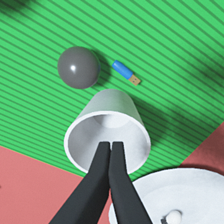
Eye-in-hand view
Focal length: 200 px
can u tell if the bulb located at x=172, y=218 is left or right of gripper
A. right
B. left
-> A
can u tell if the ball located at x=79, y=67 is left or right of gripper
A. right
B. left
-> B
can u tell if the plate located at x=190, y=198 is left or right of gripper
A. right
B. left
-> A
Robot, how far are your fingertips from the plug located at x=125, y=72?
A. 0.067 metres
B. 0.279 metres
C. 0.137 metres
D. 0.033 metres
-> C
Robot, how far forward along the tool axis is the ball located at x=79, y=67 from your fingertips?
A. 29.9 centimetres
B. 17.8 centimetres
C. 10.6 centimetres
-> C
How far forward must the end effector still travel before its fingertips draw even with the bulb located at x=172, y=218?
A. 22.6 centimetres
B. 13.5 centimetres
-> B
